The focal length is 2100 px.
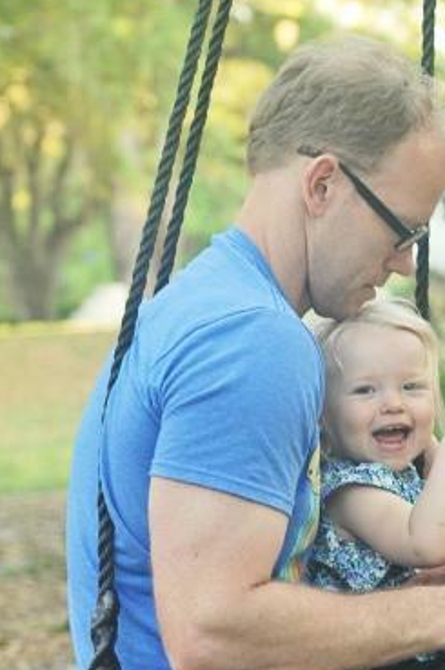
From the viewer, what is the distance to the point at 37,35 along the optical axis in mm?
23577

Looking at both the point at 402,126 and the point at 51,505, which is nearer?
the point at 402,126

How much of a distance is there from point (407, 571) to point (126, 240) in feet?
116

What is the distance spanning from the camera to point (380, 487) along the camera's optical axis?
278 centimetres

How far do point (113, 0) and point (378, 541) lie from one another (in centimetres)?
2127

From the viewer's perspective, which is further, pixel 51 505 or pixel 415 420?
pixel 51 505

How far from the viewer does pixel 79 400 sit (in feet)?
77.0

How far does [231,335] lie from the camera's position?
245 cm

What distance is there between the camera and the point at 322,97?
2676mm

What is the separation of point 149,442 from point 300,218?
36 cm

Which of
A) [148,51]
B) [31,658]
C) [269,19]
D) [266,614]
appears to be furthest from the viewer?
[269,19]

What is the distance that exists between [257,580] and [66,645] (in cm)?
602

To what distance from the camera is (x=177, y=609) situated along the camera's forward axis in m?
2.45

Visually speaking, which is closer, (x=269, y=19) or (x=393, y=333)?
(x=393, y=333)

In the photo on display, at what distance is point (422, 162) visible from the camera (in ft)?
8.83

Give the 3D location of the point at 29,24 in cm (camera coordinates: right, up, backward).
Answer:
(-214, 344, -2325)

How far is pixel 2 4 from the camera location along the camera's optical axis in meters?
22.5

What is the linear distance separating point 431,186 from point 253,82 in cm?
3099

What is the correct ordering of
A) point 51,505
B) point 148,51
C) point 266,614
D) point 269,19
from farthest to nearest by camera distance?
point 269,19
point 148,51
point 51,505
point 266,614

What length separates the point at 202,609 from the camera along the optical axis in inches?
95.8

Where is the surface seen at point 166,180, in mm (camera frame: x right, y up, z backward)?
(-75, 204, -2781)

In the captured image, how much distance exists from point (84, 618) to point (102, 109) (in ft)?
76.7

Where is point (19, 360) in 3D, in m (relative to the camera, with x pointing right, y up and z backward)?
(-2.55, -0.31, -26.52)
